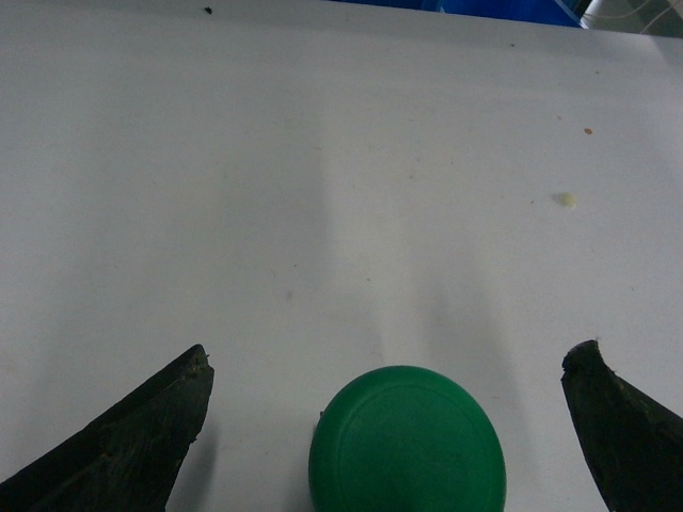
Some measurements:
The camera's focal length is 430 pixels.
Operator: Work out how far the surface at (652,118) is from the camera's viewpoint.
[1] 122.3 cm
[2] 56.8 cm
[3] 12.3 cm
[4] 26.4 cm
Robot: [4]
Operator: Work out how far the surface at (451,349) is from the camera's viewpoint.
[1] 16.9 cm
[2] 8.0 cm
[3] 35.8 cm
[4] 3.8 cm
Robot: [1]
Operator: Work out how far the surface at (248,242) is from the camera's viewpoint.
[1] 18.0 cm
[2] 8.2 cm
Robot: [1]
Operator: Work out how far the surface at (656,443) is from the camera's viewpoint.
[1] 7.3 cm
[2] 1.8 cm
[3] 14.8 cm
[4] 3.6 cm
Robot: [1]
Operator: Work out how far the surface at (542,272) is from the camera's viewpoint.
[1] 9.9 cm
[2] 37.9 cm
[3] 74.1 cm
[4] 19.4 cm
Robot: [4]
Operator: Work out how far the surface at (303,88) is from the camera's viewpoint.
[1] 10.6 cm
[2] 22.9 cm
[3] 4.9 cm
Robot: [2]
